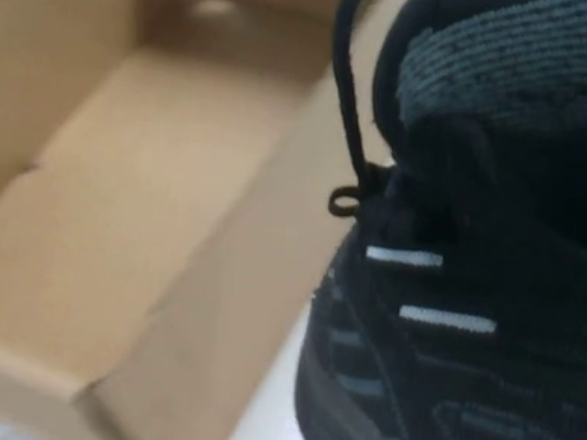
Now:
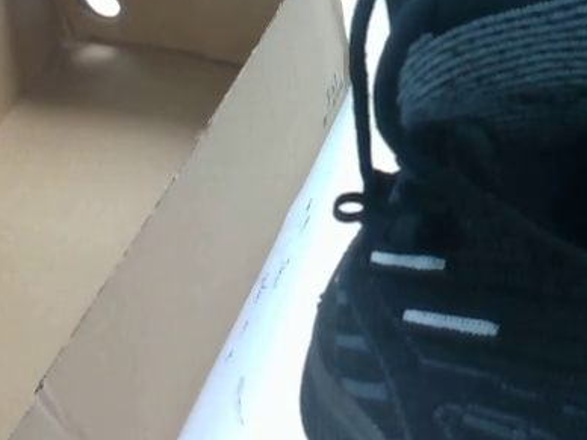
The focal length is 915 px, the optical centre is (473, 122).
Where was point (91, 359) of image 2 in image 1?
[216, 288]
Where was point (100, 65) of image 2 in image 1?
[217, 19]
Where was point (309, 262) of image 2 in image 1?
hidden
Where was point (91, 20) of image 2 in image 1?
out of view
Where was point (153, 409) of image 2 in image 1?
[261, 345]
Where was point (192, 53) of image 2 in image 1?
[307, 12]
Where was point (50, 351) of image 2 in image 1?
[163, 284]
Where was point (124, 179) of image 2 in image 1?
[238, 127]
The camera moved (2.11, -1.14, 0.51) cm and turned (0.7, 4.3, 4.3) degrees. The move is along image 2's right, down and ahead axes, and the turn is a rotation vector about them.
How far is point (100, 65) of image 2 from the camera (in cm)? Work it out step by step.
Same point in image 1: (217, 19)
Lens distortion: small
Without the rotation = (217, 19) rotated by (-0.7, -4.3, -4.3) degrees = (135, 50)
Parallax in x = 135 - 100 = 35 px
Pixels from centre = 135 - 473 = -338 px
Depth = (focal length * move right - pixels from centre * move ahead) / parallax = (915 * 2.11 - (-338) * 0.51) / 35 = (1930.65 - (-172.38)) / 35 = 2103.03 / 35 = 60.1 cm
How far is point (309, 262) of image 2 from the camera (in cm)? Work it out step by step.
Same point in image 1: hidden, so can't triangulate
Estimated depth ≈ 50.4 cm
